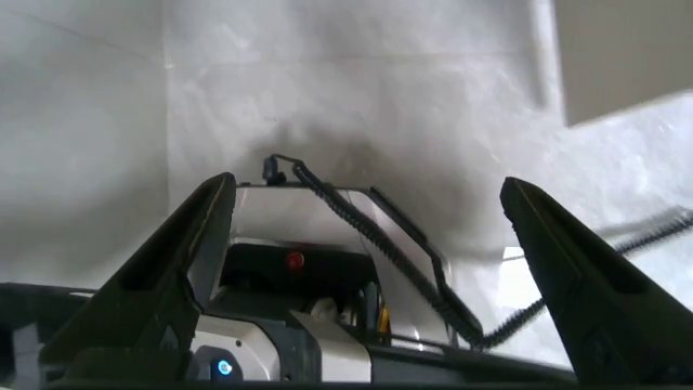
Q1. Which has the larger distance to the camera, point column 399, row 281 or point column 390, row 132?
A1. point column 390, row 132

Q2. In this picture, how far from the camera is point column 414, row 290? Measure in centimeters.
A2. 52.1

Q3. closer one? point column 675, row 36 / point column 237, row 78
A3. point column 675, row 36

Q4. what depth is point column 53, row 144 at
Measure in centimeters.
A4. 66.9

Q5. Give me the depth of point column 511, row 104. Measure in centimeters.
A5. 68.5

